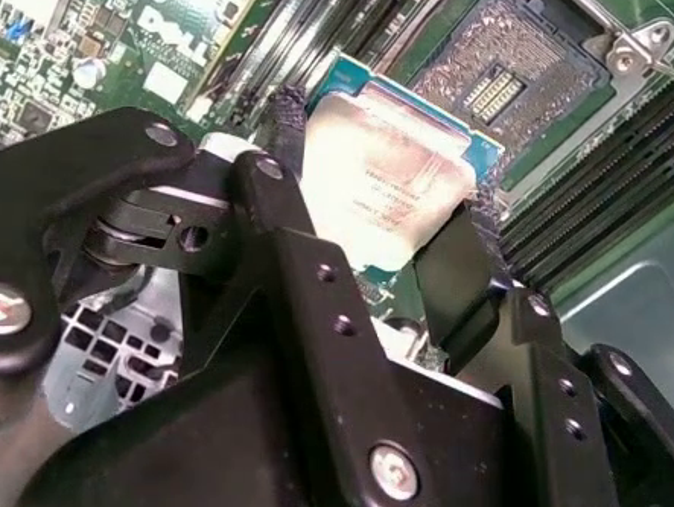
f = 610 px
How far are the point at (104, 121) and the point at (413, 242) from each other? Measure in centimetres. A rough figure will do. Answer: 8 centimetres
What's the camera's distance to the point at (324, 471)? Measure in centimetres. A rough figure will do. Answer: 6 centimetres
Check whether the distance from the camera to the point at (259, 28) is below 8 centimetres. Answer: no
